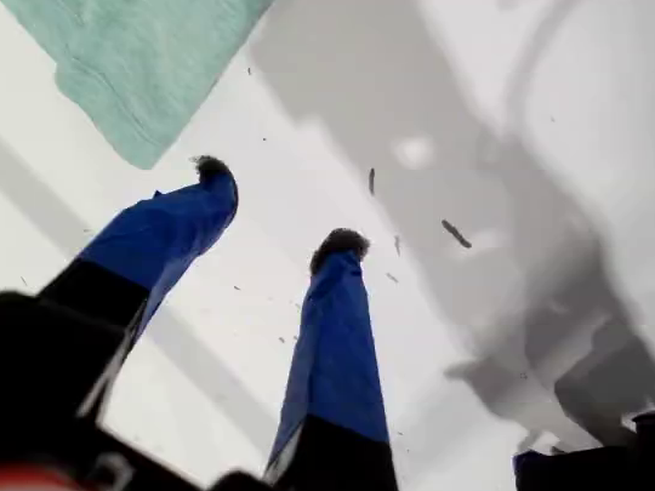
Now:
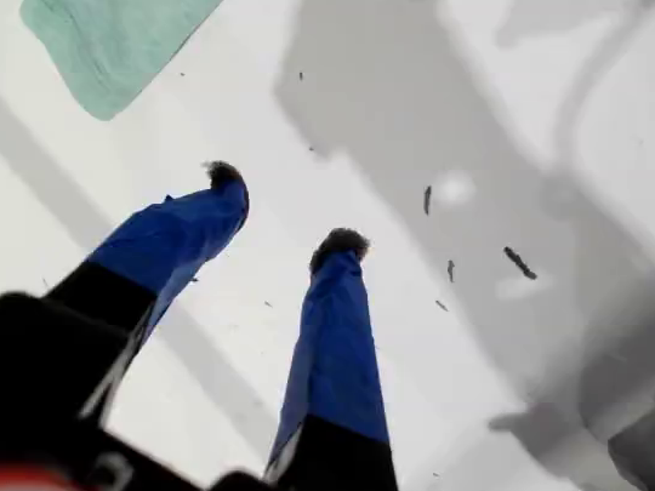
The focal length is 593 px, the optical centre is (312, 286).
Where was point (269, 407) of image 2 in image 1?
[247, 385]
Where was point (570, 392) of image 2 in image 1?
[517, 342]
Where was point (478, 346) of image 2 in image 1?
[432, 307]
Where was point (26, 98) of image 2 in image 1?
out of view
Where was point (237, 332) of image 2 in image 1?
[211, 315]
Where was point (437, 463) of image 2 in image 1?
[405, 422]
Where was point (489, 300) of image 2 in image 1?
[438, 263]
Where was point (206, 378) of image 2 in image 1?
[185, 362]
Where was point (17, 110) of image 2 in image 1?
out of view
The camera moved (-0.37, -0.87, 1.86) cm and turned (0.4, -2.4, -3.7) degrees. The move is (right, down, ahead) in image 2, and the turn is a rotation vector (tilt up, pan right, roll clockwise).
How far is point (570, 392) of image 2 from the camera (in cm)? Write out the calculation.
In image 1: (517, 342)
Lens distortion: small
With the camera's turn undone = (517, 342) rotated by (-0.4, 2.4, 3.7) degrees = (541, 361)
Shift in y = 361 - 392 = -31 px
Pixels from centre = 361 - 286 = 75 px
Depth = (focal length * move down - pixels from centre * move ahead) / shift = (593 * (-0.87) - 75 * 1.86) / (-31) = (-515.91 - 139.5) / (-31) = -655.41 / (-31) = 21.1 cm
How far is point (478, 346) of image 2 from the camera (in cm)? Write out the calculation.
In image 1: (432, 307)
Lens distortion: small
With the camera's turn undone = (432, 307) rotated by (-0.4, 2.4, 3.7) degrees = (456, 320)
Shift in y = 320 - 346 = -26 px
Pixels from centre = 320 - 286 = 34 px
Depth = (focal length * move down - pixels from centre * move ahead) / shift = (593 * (-0.87) - 34 * 1.86) / (-26) = (-515.91 - 63.24) / (-26) = -579.15 / (-26) = 22.3 cm
